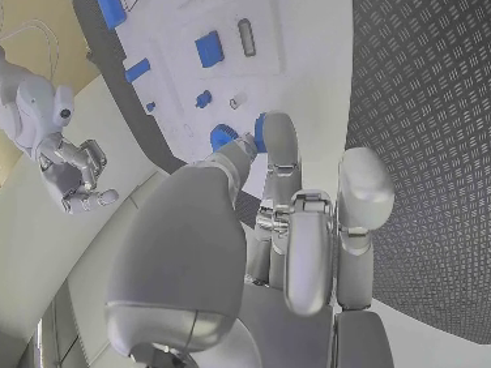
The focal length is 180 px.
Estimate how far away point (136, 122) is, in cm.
49.6
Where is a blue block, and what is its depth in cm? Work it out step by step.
Pixel: (209, 47)
Edge pixels: (205, 35), (214, 64)
Size in the image = √((214 - 205)² + (64 - 35)²) = 30 px
Actual size ≈ 2.2 cm
Distance = focal length · actual size / size in the image = 180 · 2.2 / 30 = 13.2 cm
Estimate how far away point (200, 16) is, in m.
0.135
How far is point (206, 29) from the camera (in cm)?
14.0
